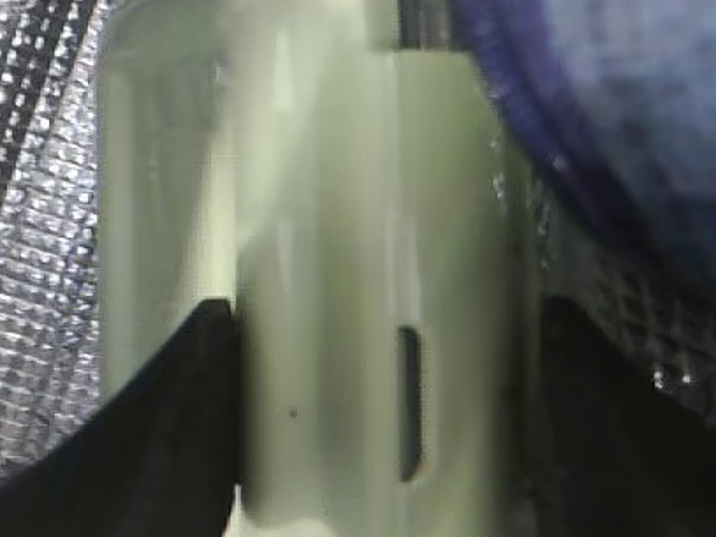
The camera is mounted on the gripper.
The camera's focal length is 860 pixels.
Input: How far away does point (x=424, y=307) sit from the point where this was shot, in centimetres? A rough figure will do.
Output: 10 centimetres
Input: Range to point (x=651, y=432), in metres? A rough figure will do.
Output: 0.08 metres
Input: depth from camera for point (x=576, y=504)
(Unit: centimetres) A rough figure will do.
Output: 10 centimetres
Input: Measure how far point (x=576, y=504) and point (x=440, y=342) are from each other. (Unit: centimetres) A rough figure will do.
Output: 2 centimetres
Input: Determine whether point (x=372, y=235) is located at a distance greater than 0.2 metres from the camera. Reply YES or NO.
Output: NO
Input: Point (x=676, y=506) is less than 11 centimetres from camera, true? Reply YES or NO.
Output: YES
